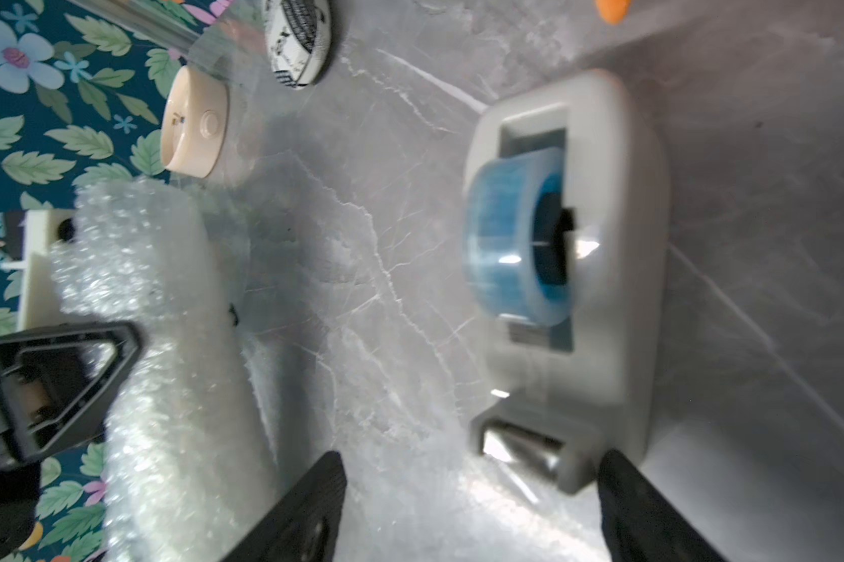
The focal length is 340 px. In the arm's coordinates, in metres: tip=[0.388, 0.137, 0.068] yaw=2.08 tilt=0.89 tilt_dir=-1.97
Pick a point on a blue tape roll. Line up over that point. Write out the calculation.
Blue tape roll: at (511, 182)
Going straight down, the gripper lands at: (487, 458)
Gap right in the image ~ 0.024 m
Gap up in the image ~ 0.071 m
Image right, in the arm's axes = (cos(yaw), sin(yaw)) = (cos(2.08), sin(2.08)) = (-0.487, 0.873)
Image up, in the arm's axes = (-sin(yaw), cos(yaw)) = (-0.873, -0.487)
Move = gap right * image right + gap up * image up = 0.024 * (-0.487, 0.873) + 0.071 * (-0.873, -0.487) = (-0.074, -0.014) m
Goal = tip + move = (0.388, 0.137) + (-0.074, -0.014) = (0.314, 0.123) m
Distance to move = sqrt((-0.074)**2 + (-0.014)**2) = 0.075 m
Lined up before moving (within 0.02 m)? 0.075 >= 0.02, so no
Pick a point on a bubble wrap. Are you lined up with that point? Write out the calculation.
Bubble wrap: at (192, 476)
Going straight down, the gripper lands at: (487, 458)
Gap right in the image ~ -0.171 m
Gap up in the image ~ -0.032 m
Image right, in the arm's axes = (cos(yaw), sin(yaw)) = (cos(2.08), sin(2.08)) = (-0.487, 0.873)
Image up, in the arm's axes = (-sin(yaw), cos(yaw)) = (-0.873, -0.487)
Move = gap right * image right + gap up * image up = -0.171 * (-0.487, 0.873) + (-0.032) * (-0.873, -0.487) = (0.111, -0.134) m
Goal = tip + move = (0.388, 0.137) + (0.111, -0.134) = (0.499, 0.003) m
Distance to move = sqrt(0.111**2 + (-0.134)**2) = 0.174 m
Lined up (within 0.02 m)? 0.174 >= 0.02, so no
